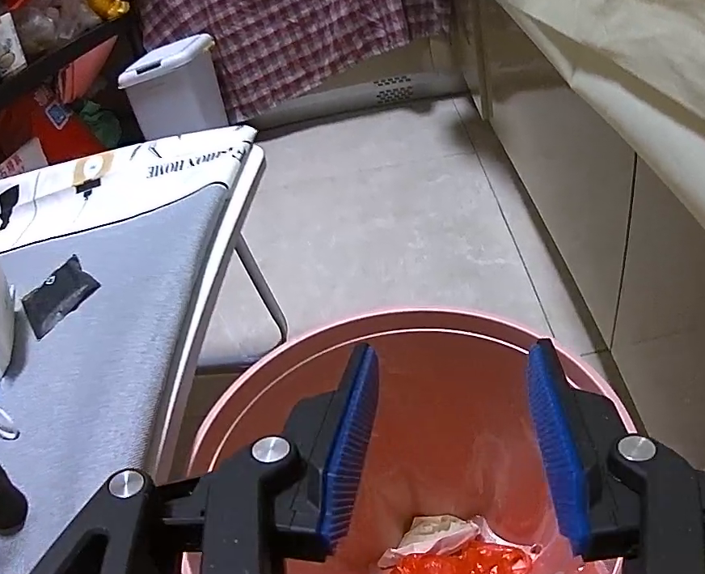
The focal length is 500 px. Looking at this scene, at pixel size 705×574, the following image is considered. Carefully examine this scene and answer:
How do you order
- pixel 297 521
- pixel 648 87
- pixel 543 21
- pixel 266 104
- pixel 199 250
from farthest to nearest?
pixel 266 104 > pixel 199 250 > pixel 543 21 > pixel 648 87 > pixel 297 521

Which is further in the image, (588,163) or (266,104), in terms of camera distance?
(266,104)

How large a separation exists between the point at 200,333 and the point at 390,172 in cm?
79.3

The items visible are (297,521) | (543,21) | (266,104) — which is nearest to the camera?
(297,521)

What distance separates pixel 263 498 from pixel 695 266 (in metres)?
0.281

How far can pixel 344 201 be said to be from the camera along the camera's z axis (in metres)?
0.997

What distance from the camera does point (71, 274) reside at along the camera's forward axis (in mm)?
397

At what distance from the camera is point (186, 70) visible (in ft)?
3.249

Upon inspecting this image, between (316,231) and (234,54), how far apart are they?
0.580 metres

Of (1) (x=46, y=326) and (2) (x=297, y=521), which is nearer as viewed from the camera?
(2) (x=297, y=521)

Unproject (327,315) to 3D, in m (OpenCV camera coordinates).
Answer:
(-0.038, 0.043, 0.765)

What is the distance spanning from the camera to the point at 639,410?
39.2 centimetres

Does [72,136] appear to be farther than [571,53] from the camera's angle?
Yes

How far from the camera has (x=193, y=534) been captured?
2.94 inches

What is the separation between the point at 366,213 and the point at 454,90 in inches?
22.18

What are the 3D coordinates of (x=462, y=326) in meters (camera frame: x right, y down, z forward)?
(0.070, 0.026, 0.314)

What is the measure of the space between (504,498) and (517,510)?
0.018 m

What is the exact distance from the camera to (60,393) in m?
0.286

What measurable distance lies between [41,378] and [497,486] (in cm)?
37.9

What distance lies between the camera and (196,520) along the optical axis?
7.4 centimetres

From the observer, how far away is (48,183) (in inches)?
20.92

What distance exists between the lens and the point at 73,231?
463 mm

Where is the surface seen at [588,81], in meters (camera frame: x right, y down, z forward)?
(0.128, -0.114, 0.235)
